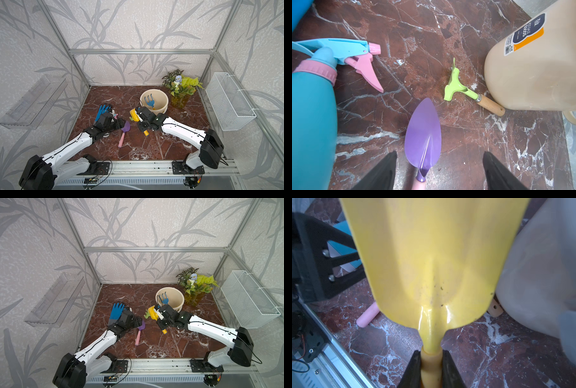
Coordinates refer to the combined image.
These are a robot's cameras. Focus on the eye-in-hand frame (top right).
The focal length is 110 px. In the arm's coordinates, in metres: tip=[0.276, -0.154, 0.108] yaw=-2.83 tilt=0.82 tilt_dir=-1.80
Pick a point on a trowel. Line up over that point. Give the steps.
Trowel: at (422, 133)
Where the gripper would land: (414, 143)
Offset right in the picture ≈ 0.013 m
Offset up in the picture ≈ 0.011 m
Picture right, in the arm's axes = (cos(yaw), sin(yaw)) = (cos(-2.83), sin(-2.83)) = (-0.952, -0.307)
Picture up, in the arm's axes = (-sin(yaw), cos(yaw)) = (0.307, -0.952)
Move = offset right * picture right + offset up * picture up = 0.013 * (-0.952, -0.307) + 0.011 * (0.307, -0.952) = (-0.009, -0.014) m
New position = tip + move = (0.276, -0.154) + (-0.009, -0.014) = (0.267, -0.168) m
Length of the move = sqrt((-0.009)^2 + (-0.014)^2) = 0.017 m
Lined up before the move (within 0.02 m)? 0.017 < 0.02, so yes
